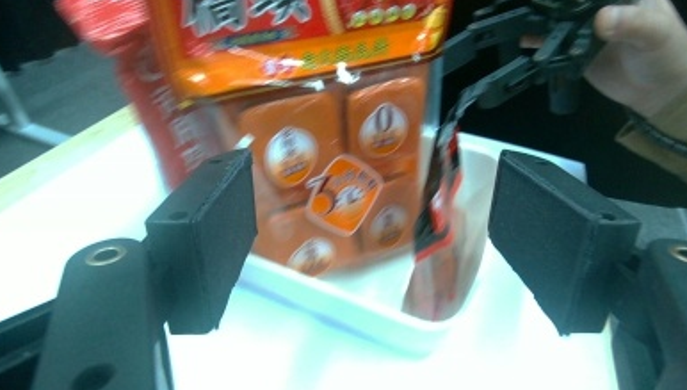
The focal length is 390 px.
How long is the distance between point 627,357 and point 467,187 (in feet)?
0.833

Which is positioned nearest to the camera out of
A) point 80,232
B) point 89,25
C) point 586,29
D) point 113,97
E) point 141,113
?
point 89,25

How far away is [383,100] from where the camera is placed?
0.256 metres

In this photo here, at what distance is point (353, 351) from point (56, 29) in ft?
8.194

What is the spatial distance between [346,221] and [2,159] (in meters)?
1.706

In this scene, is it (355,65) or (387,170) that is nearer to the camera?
(355,65)

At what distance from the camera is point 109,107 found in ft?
5.663

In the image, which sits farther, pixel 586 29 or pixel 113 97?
pixel 113 97

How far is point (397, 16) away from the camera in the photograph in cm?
24.2

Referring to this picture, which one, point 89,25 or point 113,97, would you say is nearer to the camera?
point 89,25

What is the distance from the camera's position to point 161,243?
0.248ft

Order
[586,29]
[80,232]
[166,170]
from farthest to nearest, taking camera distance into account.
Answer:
1. [80,232]
2. [586,29]
3. [166,170]

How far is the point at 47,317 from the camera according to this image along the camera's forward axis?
65mm

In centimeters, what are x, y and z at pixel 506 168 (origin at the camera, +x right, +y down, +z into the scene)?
(4.2, -0.7, 9.9)

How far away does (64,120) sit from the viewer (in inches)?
64.32

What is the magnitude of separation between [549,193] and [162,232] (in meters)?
0.081

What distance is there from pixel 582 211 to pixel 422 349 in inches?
8.24

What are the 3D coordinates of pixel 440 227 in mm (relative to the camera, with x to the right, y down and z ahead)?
(54, 18, 216)

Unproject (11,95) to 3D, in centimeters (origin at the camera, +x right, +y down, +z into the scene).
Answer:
(-123.6, -37.2, 145.1)

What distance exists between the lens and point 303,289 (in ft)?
0.835

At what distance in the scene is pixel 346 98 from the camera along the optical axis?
0.807 ft

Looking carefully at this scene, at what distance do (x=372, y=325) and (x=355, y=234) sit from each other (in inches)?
2.66

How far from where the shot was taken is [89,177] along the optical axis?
15.47 inches
